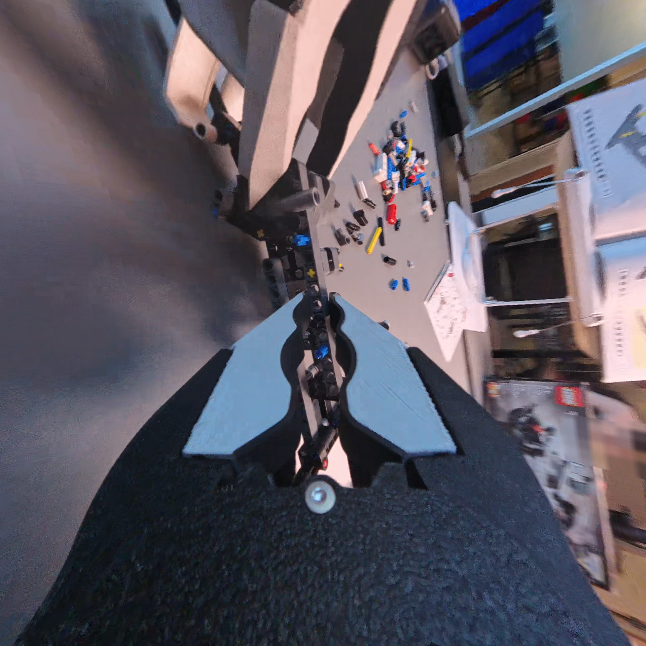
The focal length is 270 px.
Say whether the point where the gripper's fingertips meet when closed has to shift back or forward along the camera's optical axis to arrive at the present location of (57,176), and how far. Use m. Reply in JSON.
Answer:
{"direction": "back", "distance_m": 0.042}

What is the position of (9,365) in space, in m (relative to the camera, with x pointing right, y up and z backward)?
(-0.113, -0.015, -0.098)

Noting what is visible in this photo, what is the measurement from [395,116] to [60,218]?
15.15 inches

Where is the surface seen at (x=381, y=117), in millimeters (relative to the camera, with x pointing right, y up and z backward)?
(69, 242, -320)

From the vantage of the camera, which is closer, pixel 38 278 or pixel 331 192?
pixel 38 278

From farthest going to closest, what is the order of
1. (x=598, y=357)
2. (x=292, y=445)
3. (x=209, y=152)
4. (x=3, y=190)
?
(x=598, y=357), (x=209, y=152), (x=3, y=190), (x=292, y=445)

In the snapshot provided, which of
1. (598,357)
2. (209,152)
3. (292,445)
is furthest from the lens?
(598,357)

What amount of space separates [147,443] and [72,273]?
9.1 centimetres

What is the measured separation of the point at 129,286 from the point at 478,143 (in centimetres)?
487.2

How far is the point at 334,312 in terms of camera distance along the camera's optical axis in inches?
5.00

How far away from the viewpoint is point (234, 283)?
0.539ft

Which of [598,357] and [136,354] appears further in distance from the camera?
[598,357]

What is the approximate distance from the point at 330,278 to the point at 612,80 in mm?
5249

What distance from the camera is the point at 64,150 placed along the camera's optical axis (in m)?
0.113

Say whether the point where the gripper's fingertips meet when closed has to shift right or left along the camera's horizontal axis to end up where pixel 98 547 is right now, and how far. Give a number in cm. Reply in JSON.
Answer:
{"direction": "left", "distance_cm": 4.0}

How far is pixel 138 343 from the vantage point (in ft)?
0.414

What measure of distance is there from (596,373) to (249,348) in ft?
11.496

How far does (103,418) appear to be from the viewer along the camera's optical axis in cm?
11.5

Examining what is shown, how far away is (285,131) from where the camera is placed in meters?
0.100

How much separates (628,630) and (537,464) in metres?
4.879

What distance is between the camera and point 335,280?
0.762 ft

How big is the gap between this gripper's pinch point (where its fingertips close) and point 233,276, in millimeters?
57

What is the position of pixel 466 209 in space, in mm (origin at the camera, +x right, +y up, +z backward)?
(294, 231, -554)

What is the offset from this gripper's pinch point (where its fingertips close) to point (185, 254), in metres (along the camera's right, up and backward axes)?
(-0.074, 0.022, 0.008)

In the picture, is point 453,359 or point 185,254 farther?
point 453,359

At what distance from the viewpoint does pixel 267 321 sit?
111 millimetres

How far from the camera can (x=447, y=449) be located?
0.064 meters
